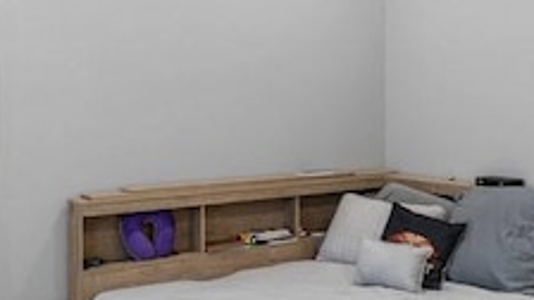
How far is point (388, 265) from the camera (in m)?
3.509
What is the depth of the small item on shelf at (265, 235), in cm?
418.4
